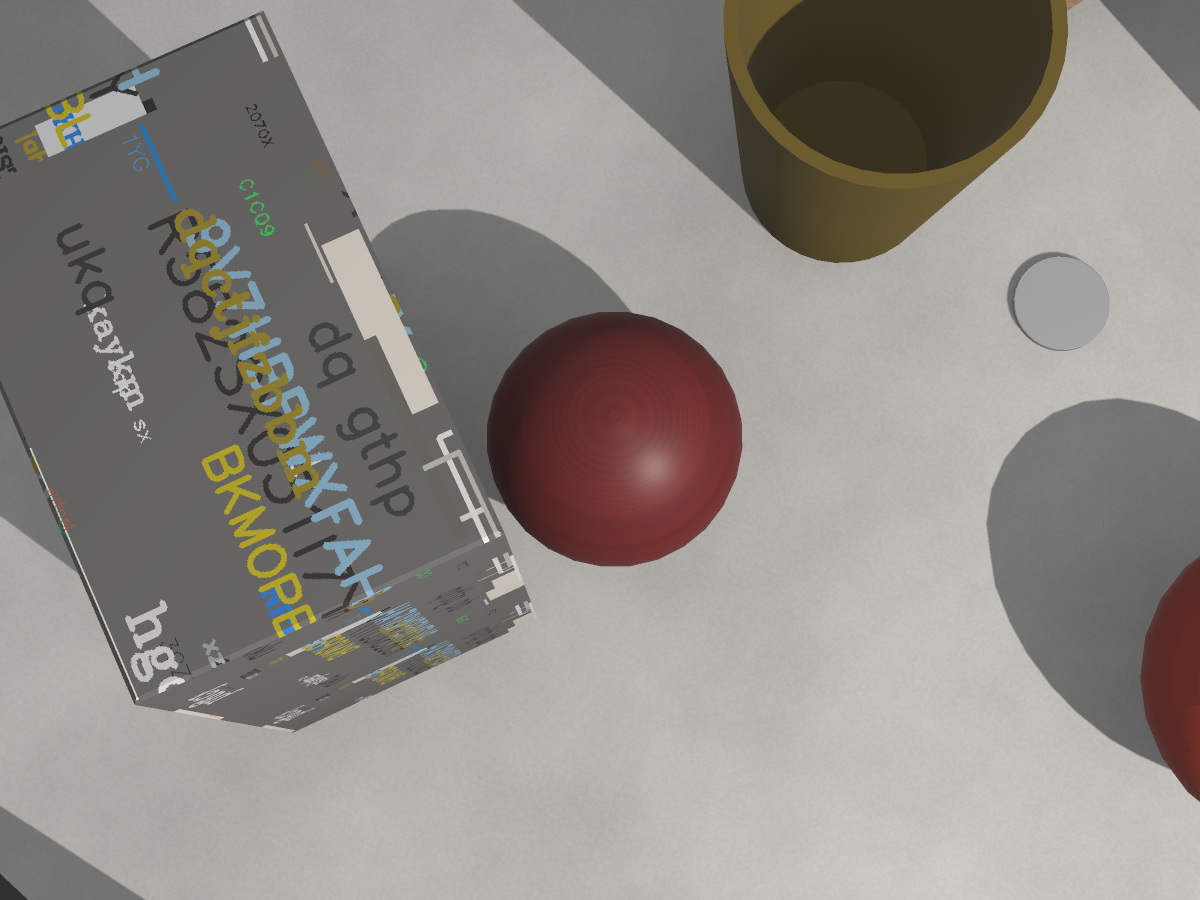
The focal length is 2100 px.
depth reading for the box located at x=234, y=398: 0.326 m
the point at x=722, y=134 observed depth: 0.507 m
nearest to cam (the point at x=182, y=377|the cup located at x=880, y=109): The point at x=182, y=377
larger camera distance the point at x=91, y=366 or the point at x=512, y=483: The point at x=512, y=483
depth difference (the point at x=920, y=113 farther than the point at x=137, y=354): 0.170 m
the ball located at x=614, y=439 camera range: 0.438 m
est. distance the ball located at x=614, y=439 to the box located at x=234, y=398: 0.127 m
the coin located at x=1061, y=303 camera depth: 0.498 m
